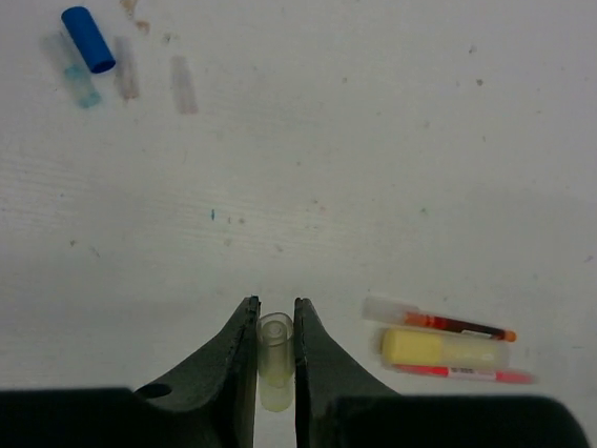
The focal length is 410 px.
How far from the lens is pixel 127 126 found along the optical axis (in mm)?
238

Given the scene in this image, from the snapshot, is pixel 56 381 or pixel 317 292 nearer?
pixel 56 381

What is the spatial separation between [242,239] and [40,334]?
0.394 feet

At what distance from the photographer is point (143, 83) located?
0.243m

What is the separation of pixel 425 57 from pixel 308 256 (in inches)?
7.21

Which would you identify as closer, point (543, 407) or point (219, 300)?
point (543, 407)

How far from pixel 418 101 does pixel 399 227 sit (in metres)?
0.099

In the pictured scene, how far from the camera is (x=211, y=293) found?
0.817ft

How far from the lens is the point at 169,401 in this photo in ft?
0.212

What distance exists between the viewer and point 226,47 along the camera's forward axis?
0.863 feet

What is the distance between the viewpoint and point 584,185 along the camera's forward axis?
381 millimetres

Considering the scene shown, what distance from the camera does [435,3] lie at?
32.8cm

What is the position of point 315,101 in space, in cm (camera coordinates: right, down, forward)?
(1.2, -8.4, 28.3)

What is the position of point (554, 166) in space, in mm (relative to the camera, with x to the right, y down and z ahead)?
(233, -52, 367)

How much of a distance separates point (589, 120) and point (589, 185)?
6.4cm

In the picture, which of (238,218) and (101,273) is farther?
(238,218)

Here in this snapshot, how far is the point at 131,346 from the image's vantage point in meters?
0.231

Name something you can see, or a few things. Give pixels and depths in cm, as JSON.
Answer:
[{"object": "blue cap", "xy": [88, 38], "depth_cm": 22.3}, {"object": "pale yellow cap", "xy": [273, 350], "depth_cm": 12.9}]
